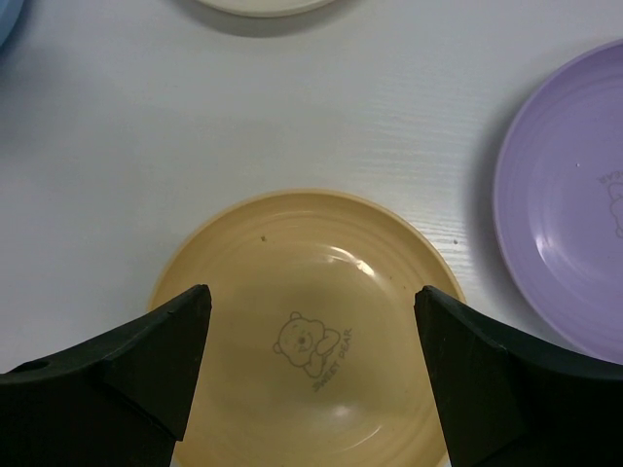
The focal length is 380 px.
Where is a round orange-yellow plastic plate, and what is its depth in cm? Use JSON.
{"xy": [314, 377], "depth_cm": 24.2}
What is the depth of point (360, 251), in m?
0.243
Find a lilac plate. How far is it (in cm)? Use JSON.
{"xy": [559, 175], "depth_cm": 23.8}
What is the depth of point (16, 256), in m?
0.264
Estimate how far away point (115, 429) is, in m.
0.079
